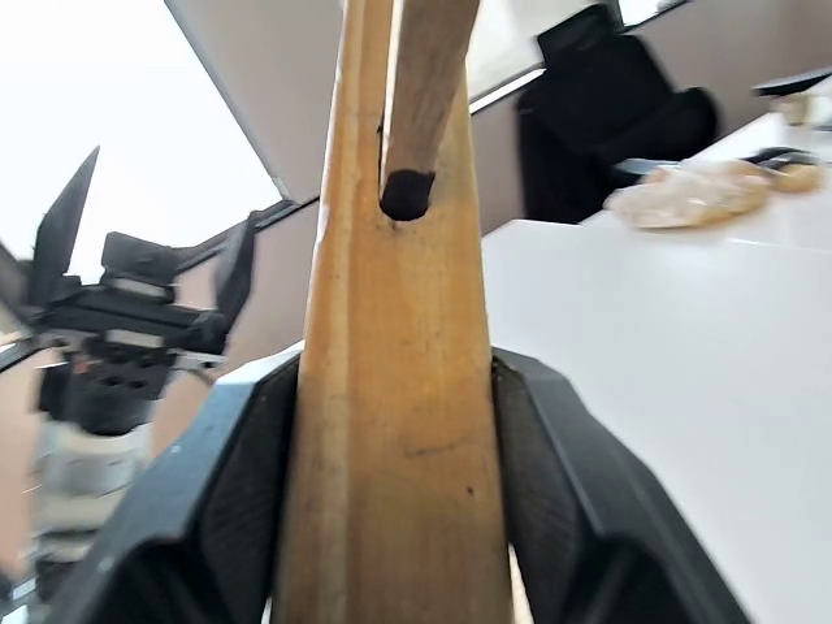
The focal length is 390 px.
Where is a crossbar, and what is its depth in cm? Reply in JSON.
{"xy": [424, 91], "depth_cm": 7.1}
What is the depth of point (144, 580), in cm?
5.0
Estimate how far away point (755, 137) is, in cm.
69.3
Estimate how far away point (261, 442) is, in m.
0.07
